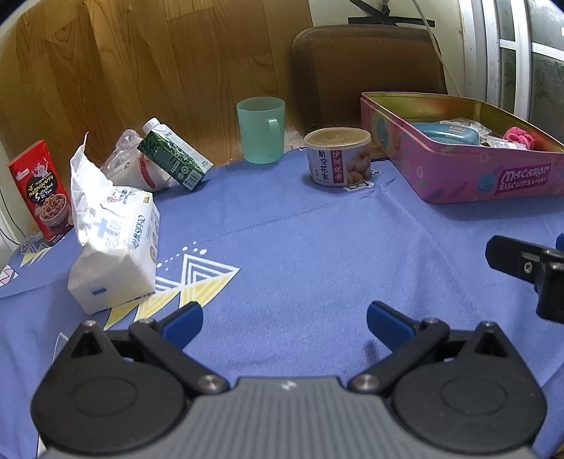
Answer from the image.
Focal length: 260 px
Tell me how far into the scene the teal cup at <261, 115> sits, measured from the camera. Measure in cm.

approximately 36.6 cm

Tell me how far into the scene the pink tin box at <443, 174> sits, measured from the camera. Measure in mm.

approximately 230 mm

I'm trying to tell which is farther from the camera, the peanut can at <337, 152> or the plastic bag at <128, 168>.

the plastic bag

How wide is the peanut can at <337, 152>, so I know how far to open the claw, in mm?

approximately 78 mm

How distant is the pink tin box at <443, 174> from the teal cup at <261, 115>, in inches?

approximately 10.7 in

